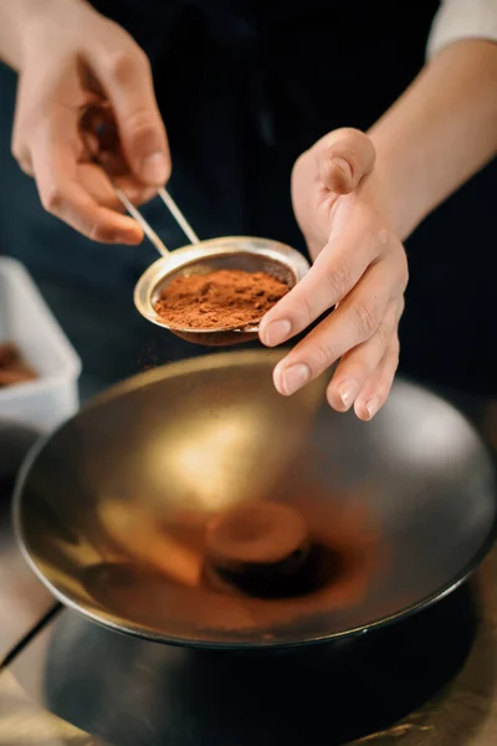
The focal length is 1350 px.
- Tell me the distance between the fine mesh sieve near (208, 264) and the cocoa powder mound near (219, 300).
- 43 millimeters
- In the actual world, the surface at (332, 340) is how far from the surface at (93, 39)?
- 241 millimeters
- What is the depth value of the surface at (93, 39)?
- 688 millimeters
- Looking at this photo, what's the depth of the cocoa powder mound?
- 597 millimeters
